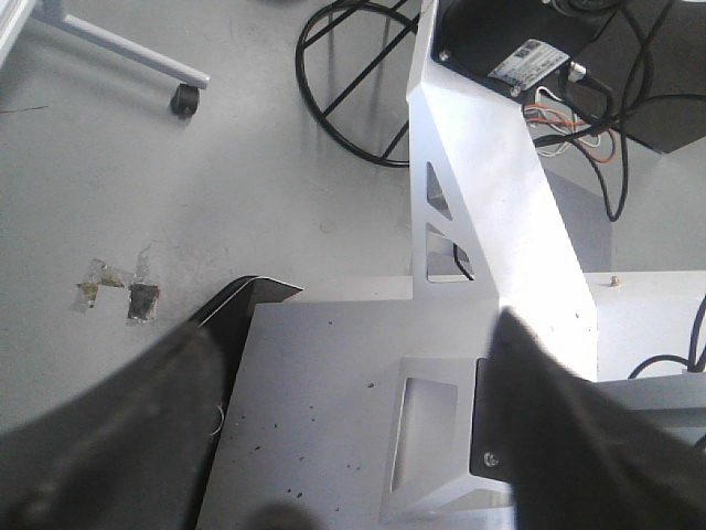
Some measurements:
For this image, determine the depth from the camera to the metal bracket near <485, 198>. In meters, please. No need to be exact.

That's 0.49 m.

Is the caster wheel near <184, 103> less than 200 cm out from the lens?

Yep.

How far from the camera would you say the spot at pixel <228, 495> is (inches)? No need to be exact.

About 31 in from the camera.

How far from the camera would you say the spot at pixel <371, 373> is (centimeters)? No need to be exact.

Approximately 62 cm.

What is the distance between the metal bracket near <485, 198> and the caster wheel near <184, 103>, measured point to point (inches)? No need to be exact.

That's roughly 33 in.

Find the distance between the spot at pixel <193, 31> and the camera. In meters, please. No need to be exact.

It's 1.27 m away.

